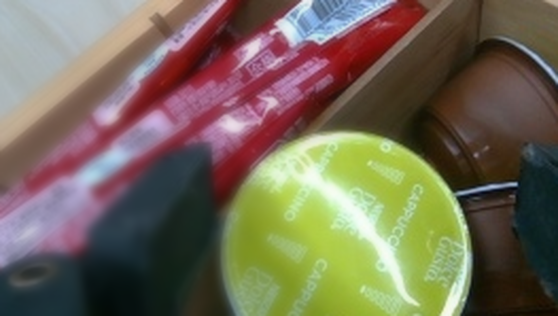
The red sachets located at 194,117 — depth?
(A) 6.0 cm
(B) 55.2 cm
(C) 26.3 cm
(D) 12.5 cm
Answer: D
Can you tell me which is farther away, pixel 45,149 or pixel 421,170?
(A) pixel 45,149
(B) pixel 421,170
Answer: A
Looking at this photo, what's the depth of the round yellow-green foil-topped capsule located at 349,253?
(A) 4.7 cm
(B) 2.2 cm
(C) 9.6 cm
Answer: C
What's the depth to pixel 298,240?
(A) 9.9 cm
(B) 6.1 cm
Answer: A
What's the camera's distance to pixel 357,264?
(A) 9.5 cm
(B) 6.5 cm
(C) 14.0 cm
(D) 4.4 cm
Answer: A
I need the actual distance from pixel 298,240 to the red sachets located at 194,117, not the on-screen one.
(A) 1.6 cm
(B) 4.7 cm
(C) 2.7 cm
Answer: B
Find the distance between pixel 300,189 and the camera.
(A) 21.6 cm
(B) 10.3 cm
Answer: B
